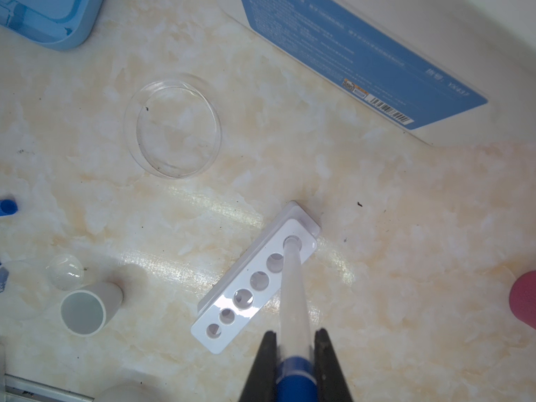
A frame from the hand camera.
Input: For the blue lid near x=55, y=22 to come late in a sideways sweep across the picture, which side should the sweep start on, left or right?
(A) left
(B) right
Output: B
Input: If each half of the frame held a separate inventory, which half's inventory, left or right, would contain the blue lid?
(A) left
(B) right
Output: A
